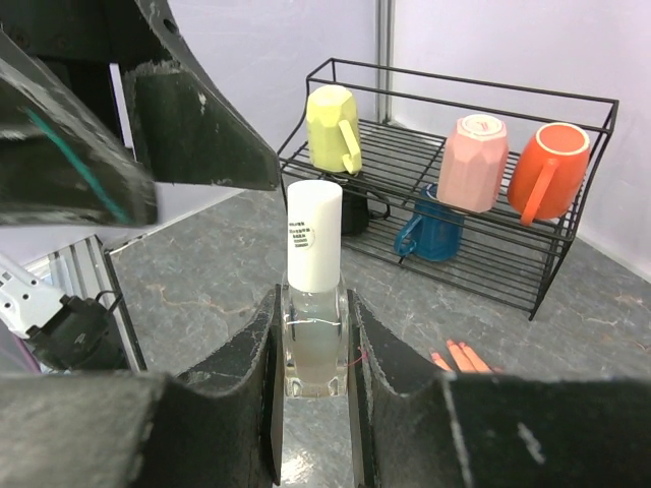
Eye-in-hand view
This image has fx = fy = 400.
<question>Which is shorter in length in real life, the yellow mug at [331, 116] or the white cap at [312, 198]?</question>
<answer>the white cap</answer>
<question>Is the bottle less wide than 4 centimeters? (Y/N)</question>
<answer>Y</answer>
<question>Answer down or up: on screen, which way is the blue mug at [434, 239] from the yellow mug at [331, 116]?</question>
<answer>down</answer>
<question>For moving the yellow mug at [331, 116] to the black mug at [358, 216], state the direction in the image: up or down.</question>
<answer>down</answer>
<question>To get to the bottle, must the blue mug at [434, 239] move right or left in the picture?</question>
<answer>left</answer>
<question>If someone dragged the blue mug at [434, 239] to the white cap at [312, 198], would that drag bring the object closer to the camera or farther from it?</question>
<answer>closer</answer>
